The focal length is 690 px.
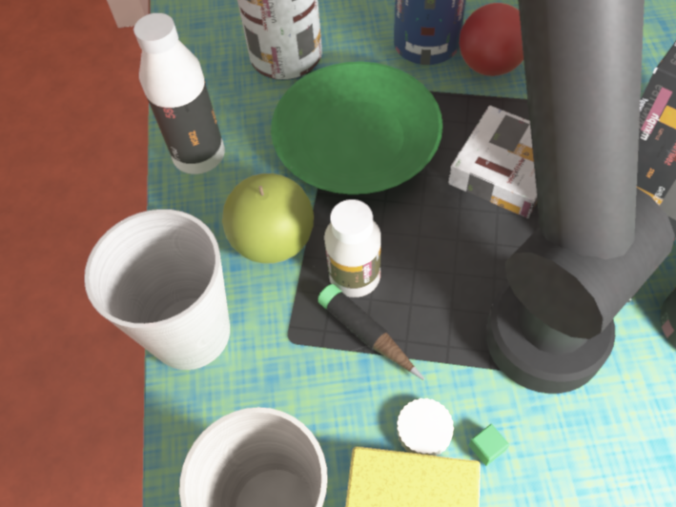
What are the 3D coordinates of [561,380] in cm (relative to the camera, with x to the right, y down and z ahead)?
(15.8, 9.0, 49.0)

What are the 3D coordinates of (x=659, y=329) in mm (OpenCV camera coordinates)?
(251, 59, 540)

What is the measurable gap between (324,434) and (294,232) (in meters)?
0.155

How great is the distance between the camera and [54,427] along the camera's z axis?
1.437 m

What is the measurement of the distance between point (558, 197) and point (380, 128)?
305 mm

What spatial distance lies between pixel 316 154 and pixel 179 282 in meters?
0.178

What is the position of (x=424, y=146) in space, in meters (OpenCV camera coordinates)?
(0.078, -0.096, 0.619)

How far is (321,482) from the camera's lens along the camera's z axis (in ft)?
1.308

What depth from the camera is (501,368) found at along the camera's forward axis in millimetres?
520

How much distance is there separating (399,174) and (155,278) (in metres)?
0.224

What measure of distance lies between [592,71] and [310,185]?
350 mm

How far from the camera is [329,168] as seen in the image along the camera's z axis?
627 mm

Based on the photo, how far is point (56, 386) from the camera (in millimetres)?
1482

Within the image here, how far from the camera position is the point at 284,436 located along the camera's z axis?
0.442 metres

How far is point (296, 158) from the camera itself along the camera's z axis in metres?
0.620

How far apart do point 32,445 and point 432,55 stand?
1190mm

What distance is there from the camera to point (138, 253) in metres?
0.506

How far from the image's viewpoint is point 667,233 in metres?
0.410
